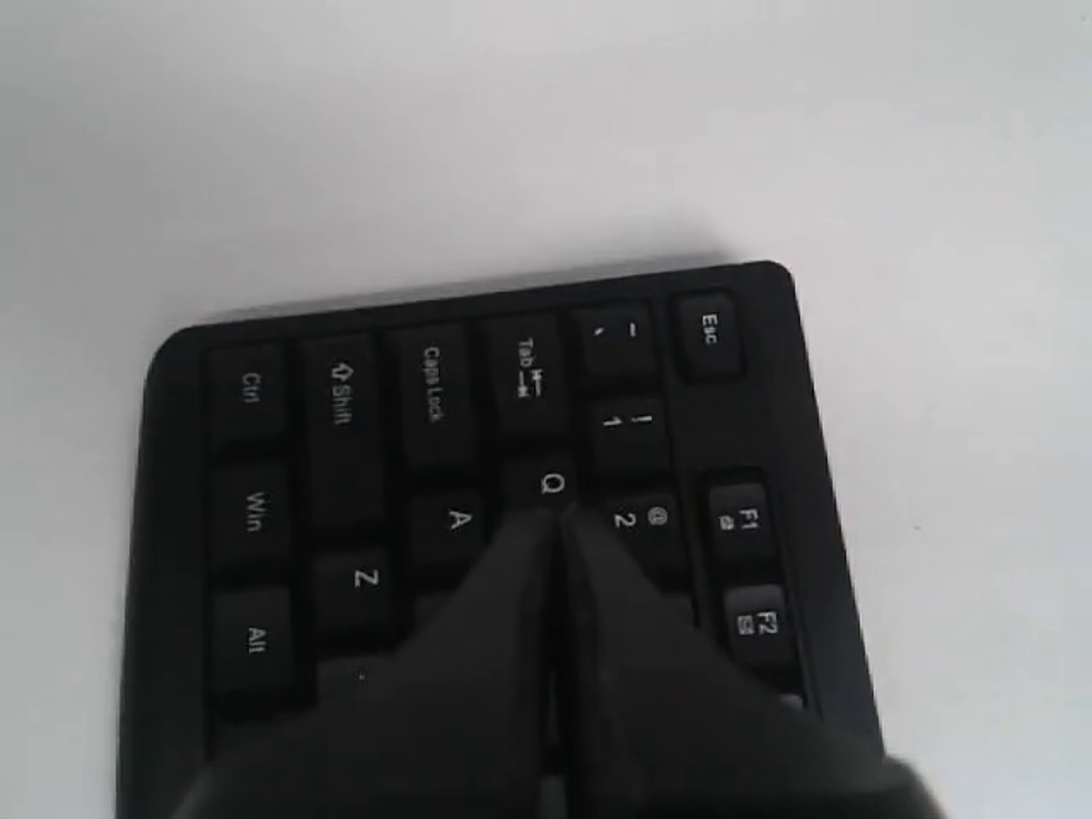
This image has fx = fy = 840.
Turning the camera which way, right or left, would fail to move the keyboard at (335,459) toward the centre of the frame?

right

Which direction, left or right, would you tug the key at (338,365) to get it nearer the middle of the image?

right

